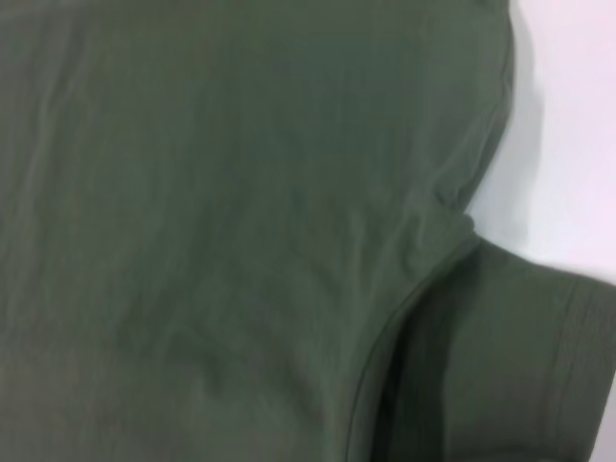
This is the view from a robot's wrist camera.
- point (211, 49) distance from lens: 0.325 m
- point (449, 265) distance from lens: 0.228 m
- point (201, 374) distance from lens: 0.250 m
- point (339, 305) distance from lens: 0.240 m
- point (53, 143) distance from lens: 0.336 m
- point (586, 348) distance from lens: 0.206 m
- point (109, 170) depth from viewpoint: 0.314 m
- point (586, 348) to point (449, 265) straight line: 0.055 m
